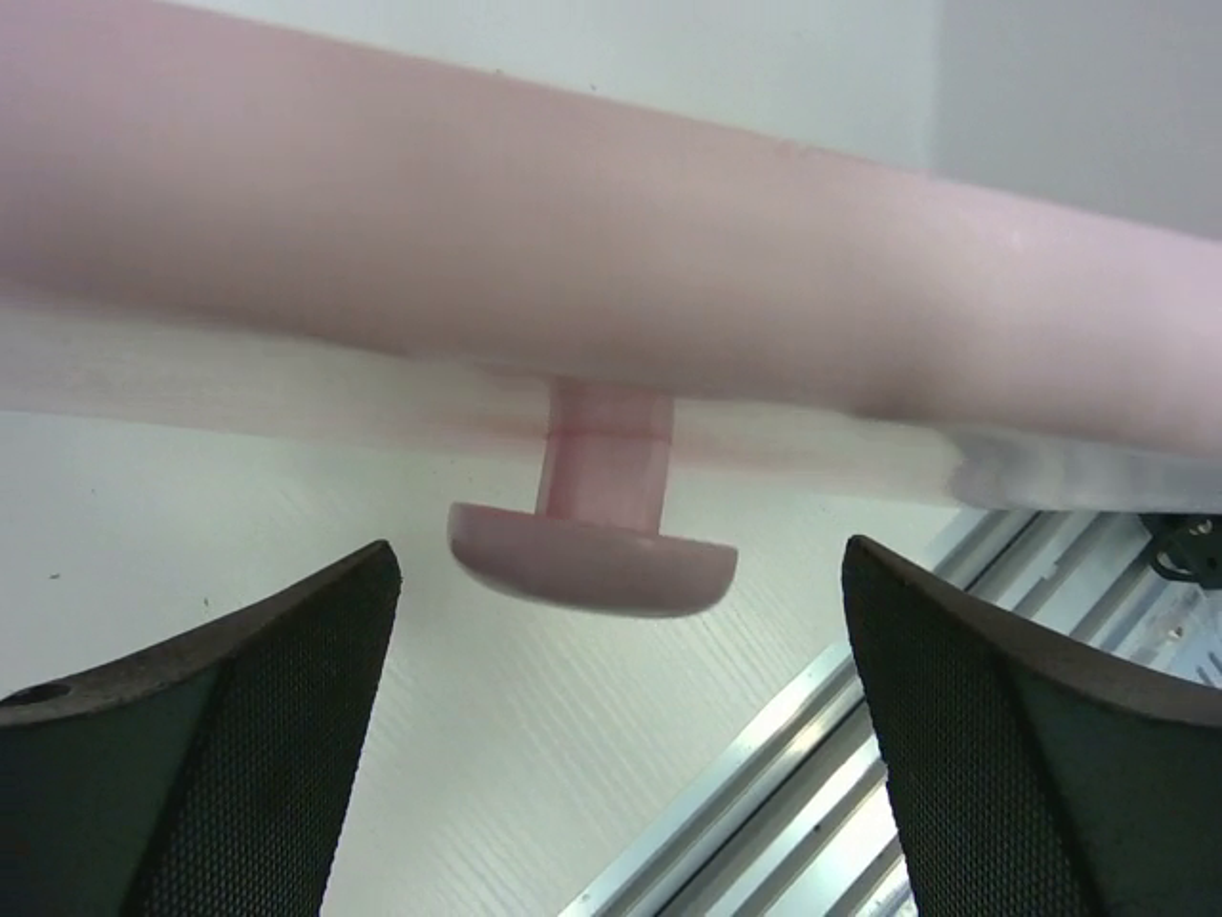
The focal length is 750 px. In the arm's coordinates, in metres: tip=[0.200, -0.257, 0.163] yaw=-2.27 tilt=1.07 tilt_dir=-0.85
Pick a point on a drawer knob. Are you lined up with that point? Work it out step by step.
Drawer knob: at (592, 554)
Going straight down, the gripper lands at: (613, 555)
Gap right in the image ≈ -0.010 m
Gap up in the image ≈ -0.001 m
Image right, in the arm's axes = (cos(yaw), sin(yaw)) = (cos(-2.27), sin(-2.27)) = (-0.644, -0.765)
Image up, in the arm's axes = (-sin(yaw), cos(yaw)) = (0.765, -0.644)
Move = gap right · image right + gap up · image up = -0.010 · (-0.644, -0.765) + (-0.001) · (0.765, -0.644) = (0.006, 0.008) m
Target = tip + move = (0.200, -0.257) + (0.006, 0.008) = (0.206, -0.249) m
Distance to move = √(0.006² + 0.008²) = 0.010 m
Lined up (within 0.02 m)? 0.010 < 0.02, so yes
